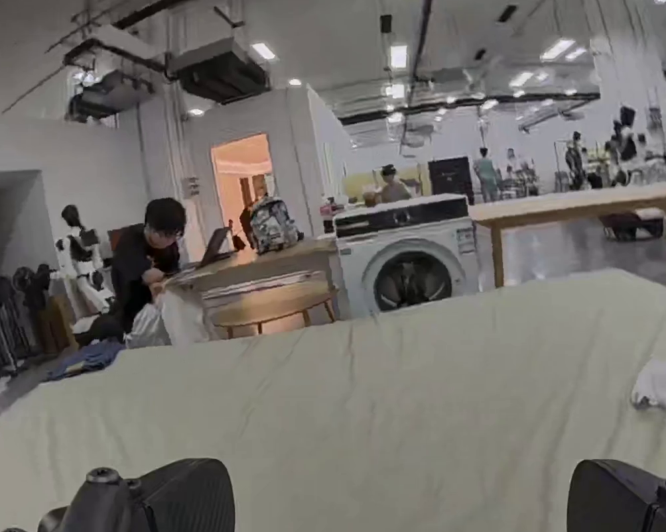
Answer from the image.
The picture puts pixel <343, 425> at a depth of 0.58 meters.
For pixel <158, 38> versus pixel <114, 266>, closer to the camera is pixel <114, 266>.
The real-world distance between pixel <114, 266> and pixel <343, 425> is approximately 1.75 meters.
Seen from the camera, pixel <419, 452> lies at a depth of 0.47 meters.
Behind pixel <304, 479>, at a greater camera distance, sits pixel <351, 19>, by 7.16 meters.
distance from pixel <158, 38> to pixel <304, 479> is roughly 7.05 meters
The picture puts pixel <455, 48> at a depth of 7.75 meters.
